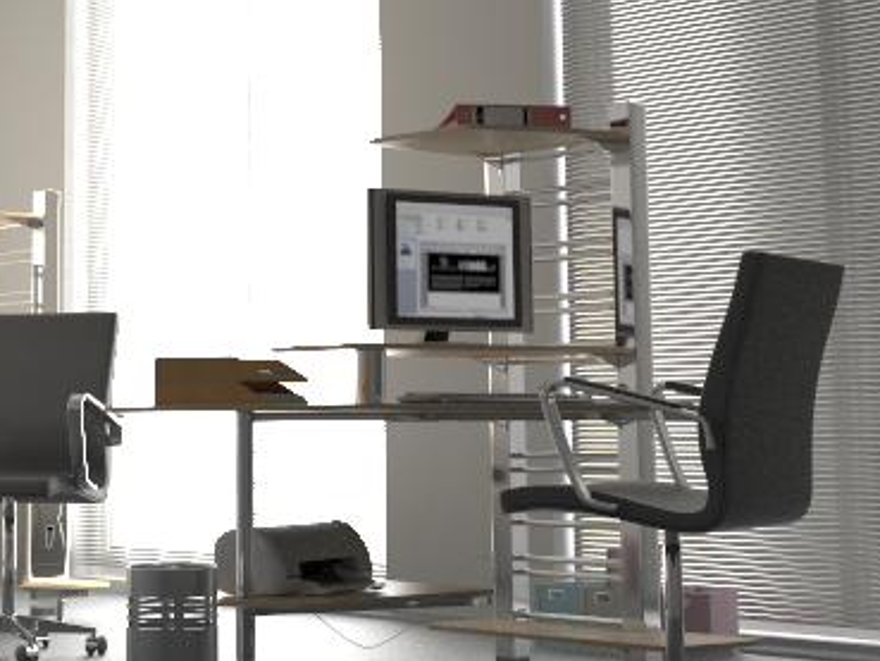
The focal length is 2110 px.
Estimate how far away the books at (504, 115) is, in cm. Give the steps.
Edges: (443, 117), (571, 118)
Physical size ≈ 35.6 cm
Size in the image = √((571 − 443)² + (118 − 117)²) = 128 px
Distance = focal length × physical size ÷ size in the image = 2110 × 35.6 ÷ 128 = 586.8 cm
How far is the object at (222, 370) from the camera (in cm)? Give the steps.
Edges: (155, 376), (304, 375)
Physical size ≈ 36.7 cm
Size in the image = √((304 − 155)² + (376 − 375)²) = 149 px
Distance = focal length × physical size ÷ size in the image = 2110 × 36.7 ÷ 149 = 519.7 cm
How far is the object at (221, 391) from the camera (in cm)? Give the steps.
Edges: (155, 396), (301, 395)
Physical size ≈ 35.9 cm
Size in the image = √((301 − 155)² + (396 − 395)²) = 146 px
Distance = focal length × physical size ÷ size in the image = 2110 × 35.9 ÷ 146 = 518.8 cm
